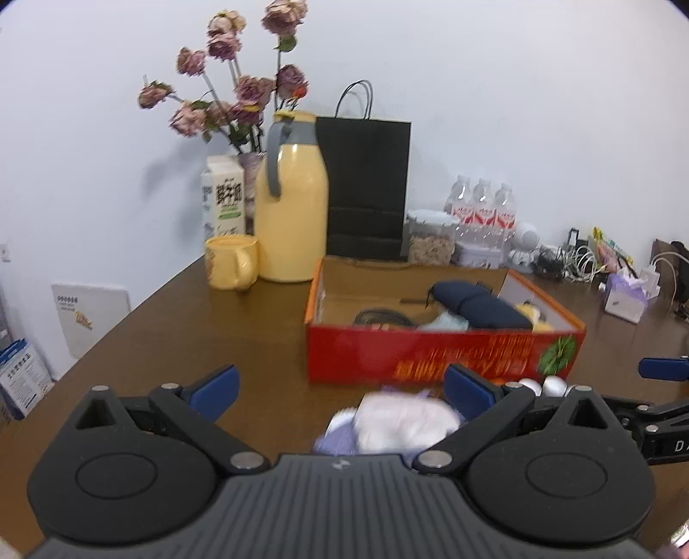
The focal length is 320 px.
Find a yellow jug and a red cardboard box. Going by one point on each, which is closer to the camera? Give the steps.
Yellow jug: at (290, 225), depth ≈ 55.0 cm
Red cardboard box: at (345, 352), depth ≈ 29.7 cm
Comparison: 29.7 < 55.0
Closer to the camera: red cardboard box
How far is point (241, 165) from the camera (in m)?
0.63
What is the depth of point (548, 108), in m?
0.67
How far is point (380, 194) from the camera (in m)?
0.67
